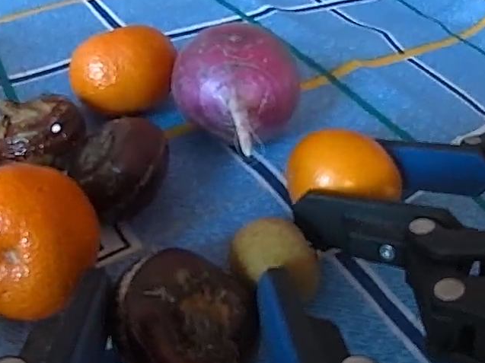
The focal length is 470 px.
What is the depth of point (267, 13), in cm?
29.2
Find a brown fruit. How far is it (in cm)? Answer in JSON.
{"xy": [119, 167], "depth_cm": 15.2}
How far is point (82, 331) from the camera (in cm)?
9.1
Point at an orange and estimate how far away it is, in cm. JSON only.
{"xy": [22, 229], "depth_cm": 11.3}
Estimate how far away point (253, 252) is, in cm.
13.1
